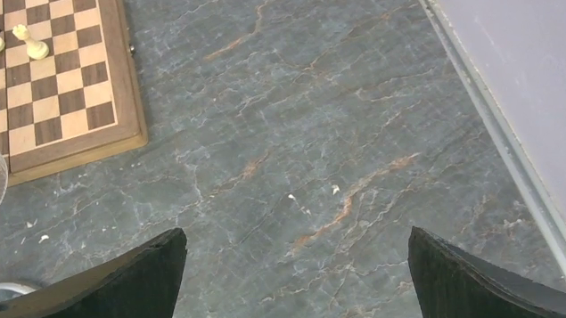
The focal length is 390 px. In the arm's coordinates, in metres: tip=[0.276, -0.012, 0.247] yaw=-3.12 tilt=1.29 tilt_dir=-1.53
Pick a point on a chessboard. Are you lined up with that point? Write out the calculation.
Chessboard: at (52, 108)
Where the gripper would land, going straight down: (312, 308)
Offset right in the picture ≈ -0.294 m
Offset up in the picture ≈ 0.218 m
Picture right, in the arm's axes = (cos(yaw), sin(yaw)) = (cos(-3.12), sin(-3.12)) = (-1.000, -0.022)
Picture up, in the arm's axes = (-sin(yaw), cos(yaw)) = (0.022, -1.000)
Move = offset right × picture right + offset up × picture up = -0.294 × (-1.000, -0.022) + 0.218 × (0.022, -1.000) = (0.299, -0.212) m
New position = tip + move = (0.276, -0.012) + (0.299, -0.212) = (0.575, -0.224) m
Length of the move = √(0.299² + (-0.212)²) = 0.367 m
Lined up (within 0.02 m)? 0.367 ≥ 0.02, so no
